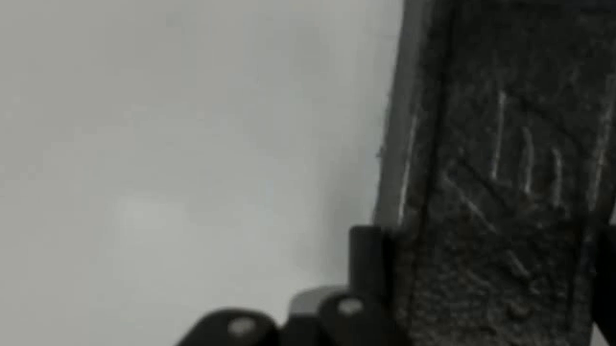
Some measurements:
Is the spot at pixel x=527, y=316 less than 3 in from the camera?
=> nope
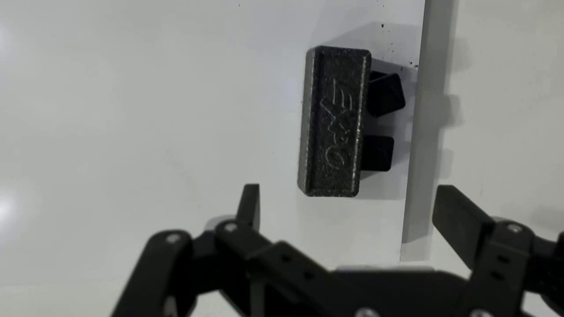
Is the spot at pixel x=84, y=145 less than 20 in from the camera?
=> yep
